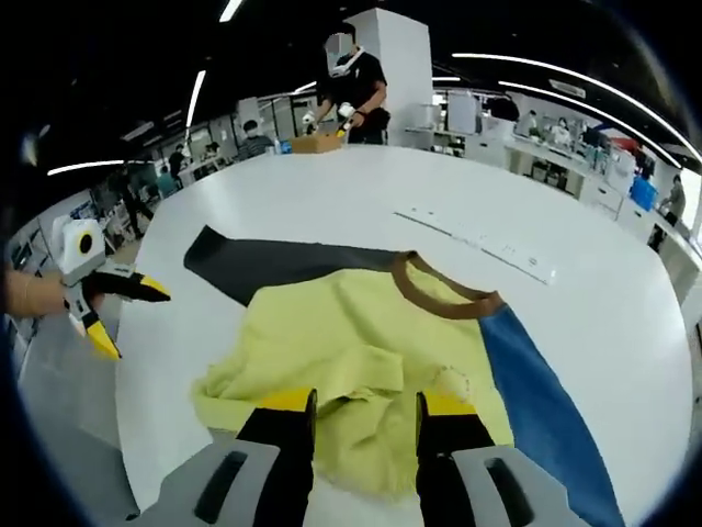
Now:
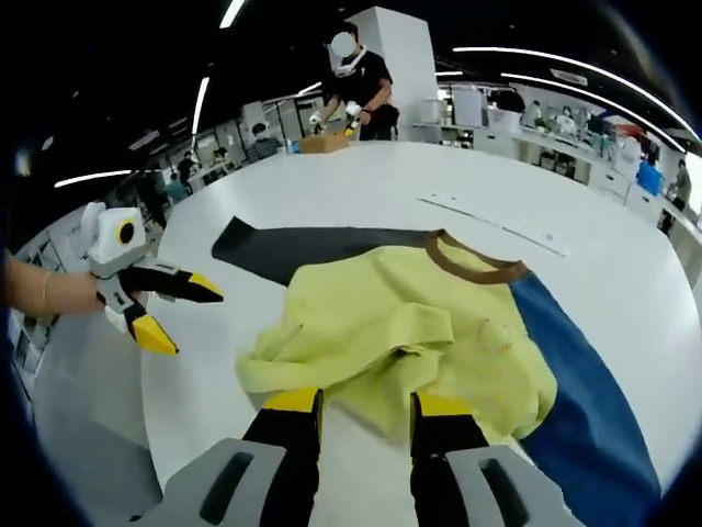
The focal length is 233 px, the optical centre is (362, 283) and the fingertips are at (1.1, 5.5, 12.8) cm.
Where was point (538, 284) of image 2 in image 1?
[513, 320]
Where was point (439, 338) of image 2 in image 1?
[387, 386]
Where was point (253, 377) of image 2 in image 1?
[202, 411]
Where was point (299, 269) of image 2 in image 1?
[259, 291]
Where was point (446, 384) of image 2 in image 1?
[394, 435]
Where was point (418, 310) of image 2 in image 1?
[369, 352]
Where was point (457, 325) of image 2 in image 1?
[412, 370]
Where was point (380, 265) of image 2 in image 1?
[340, 291]
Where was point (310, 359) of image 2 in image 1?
[256, 397]
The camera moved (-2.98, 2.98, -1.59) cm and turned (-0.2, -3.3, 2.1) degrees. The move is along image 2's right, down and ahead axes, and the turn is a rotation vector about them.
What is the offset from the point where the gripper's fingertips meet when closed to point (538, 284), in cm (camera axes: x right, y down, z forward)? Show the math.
In image 1: (513, 320)
Lens distortion: too large to triangulate
Depth by eye ≈ 20.7 cm
Right of the camera ≈ 19.6 cm
Down from the camera ≈ 0.1 cm
Offset = (right, down, depth) − fingertips = (19.6, 0.1, 20.7) − (1.1, 5.5, 12.8) = (18.5, -5.4, 7.9) cm
Would closing now pinch that exact spot? no
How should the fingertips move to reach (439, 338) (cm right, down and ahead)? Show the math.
In image 1: (387, 386)
Lens distortion: small
With the camera's turn undone = (387, 386) rotated by (0.2, 3.3, -2.1) degrees = (404, 385)
Parallax in y = 385 − 338 = 47 px
Pixels from centre = 385 − 283 = 102 px
Depth = (focal length × move down − pixels from centre × move ahead) / parallax = (233 × 2.98 − 102 × (-1.59)) / 47 = (694.34 − (-162.18)) / 47 = 856.52 / 47 = 18.2 cm
Right of the camera ≈ 6.4 cm
Down from the camera ≈ 4.6 cm
Offset = (right, down, depth) − fingertips = (6.4, 4.6, 18.2) − (1.1, 5.5, 12.8) = (5.3, -0.9, 5.4) cm
Would closing now pinch that exact spot? no
